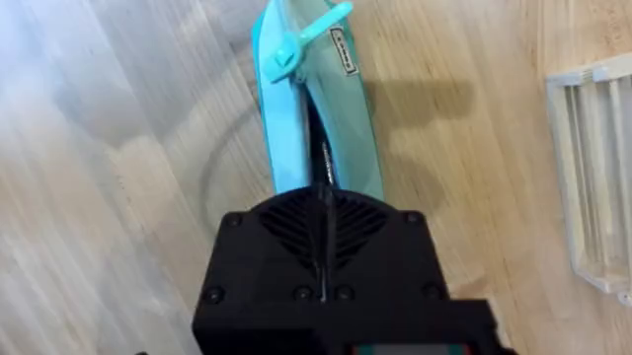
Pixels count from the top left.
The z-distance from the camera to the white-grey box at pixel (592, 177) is 30.6 cm.
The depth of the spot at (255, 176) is 32.1 cm.
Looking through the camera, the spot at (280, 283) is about 12.4 cm away.
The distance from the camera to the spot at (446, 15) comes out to 29.8 cm.
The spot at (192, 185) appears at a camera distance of 32.2 cm.
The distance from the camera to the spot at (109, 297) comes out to 34.2 cm.
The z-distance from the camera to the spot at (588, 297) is 34.3 cm.
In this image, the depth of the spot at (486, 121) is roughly 31.3 cm.
